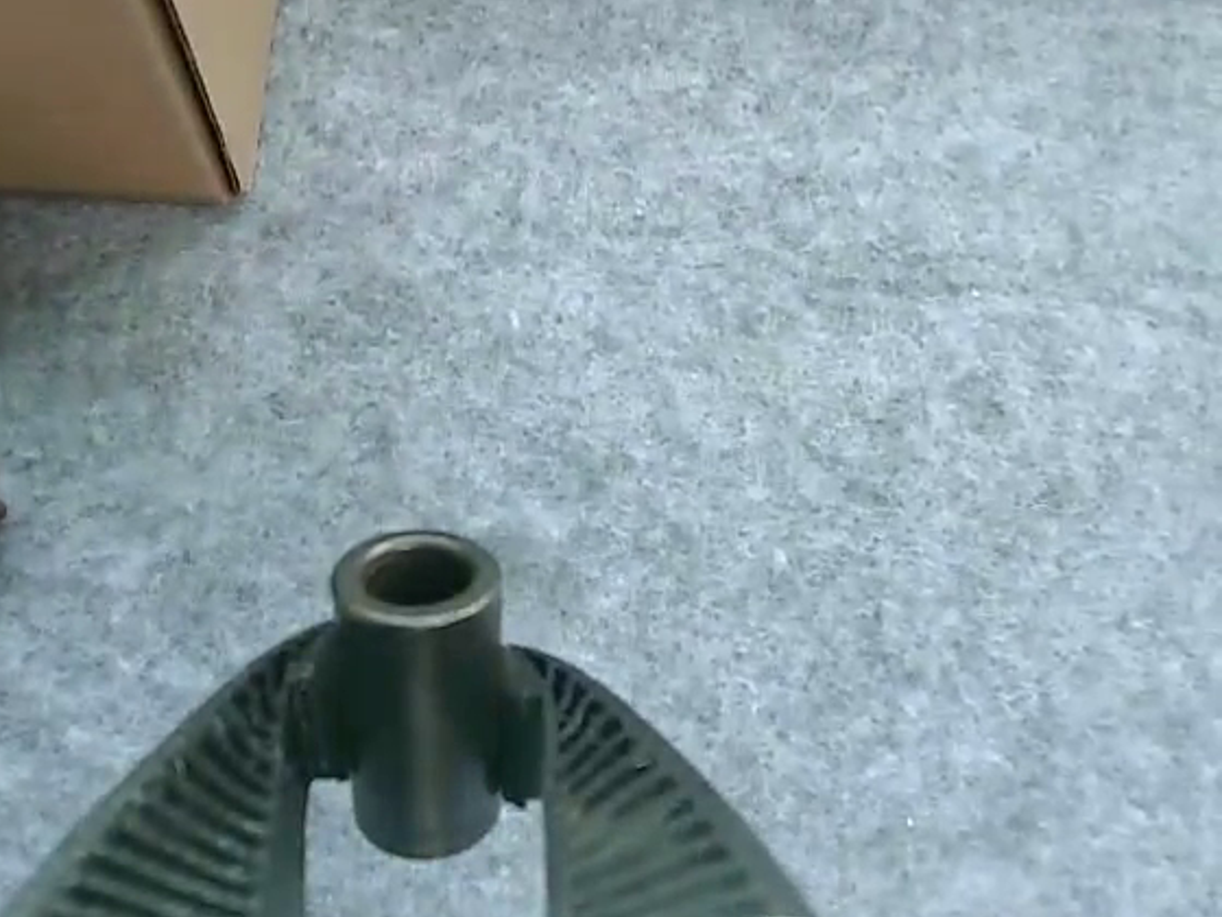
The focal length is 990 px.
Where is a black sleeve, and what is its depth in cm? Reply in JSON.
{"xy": [415, 632], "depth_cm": 10.0}
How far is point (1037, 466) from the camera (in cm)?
17.3
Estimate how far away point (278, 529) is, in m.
0.166
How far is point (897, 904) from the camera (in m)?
0.150
